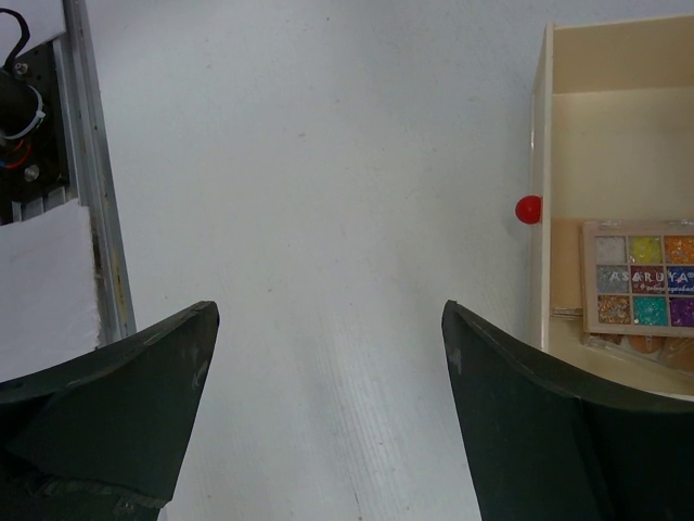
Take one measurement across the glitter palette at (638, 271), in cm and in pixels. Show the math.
True size ≈ 7.0 cm
Opposite edges: (638, 223), (638, 334)
Size in pixels = 334 - 223 = 111 px
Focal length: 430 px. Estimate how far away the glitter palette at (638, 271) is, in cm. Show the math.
Distance = focal length × true size / size in pixels = 430 × 7.0 / 111 = 27.1 cm
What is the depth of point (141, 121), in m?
0.44
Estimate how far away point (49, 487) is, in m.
0.07
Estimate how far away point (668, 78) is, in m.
0.30
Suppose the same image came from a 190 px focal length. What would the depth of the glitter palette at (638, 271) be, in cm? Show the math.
Distance = focal length × true size / size in pixels = 190 × 7.0 / 111 = 12.0 cm
